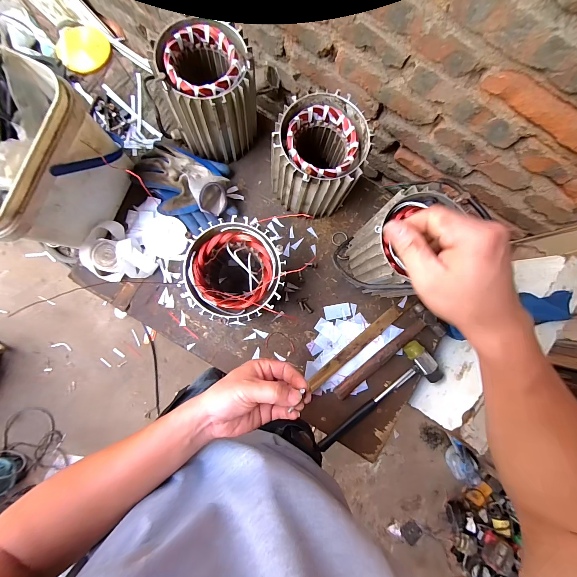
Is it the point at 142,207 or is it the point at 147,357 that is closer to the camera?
the point at 142,207

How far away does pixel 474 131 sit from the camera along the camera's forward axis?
19.73 inches

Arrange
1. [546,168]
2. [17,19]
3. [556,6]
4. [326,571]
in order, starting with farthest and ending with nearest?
[17,19] > [546,168] > [556,6] > [326,571]

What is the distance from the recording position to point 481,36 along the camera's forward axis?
1.221 ft

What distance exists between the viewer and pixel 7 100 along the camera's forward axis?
325 mm

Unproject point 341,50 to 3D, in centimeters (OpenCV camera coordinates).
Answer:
(9.6, -43.0, 49.7)

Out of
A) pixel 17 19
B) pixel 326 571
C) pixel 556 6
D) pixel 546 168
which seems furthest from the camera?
pixel 17 19

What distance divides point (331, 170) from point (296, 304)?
235 millimetres

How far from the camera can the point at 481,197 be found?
2.029ft

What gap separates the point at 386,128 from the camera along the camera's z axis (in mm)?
601

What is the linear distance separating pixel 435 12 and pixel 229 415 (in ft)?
1.913

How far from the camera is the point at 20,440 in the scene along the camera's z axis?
103.3 centimetres

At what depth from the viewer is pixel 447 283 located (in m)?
0.213

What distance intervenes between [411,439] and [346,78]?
124.2cm

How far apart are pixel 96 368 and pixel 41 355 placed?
210 mm

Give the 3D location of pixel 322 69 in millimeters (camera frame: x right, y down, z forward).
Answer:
(68, -435, 549)

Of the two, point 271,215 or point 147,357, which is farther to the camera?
point 147,357

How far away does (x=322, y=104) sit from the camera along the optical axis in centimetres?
39.5

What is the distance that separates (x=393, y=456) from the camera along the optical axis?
1.106 metres

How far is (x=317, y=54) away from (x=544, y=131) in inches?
16.23

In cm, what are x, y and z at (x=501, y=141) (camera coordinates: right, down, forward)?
(37.8, -26.1, 49.1)

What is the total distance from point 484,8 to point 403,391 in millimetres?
561

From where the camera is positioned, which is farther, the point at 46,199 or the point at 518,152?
the point at 518,152
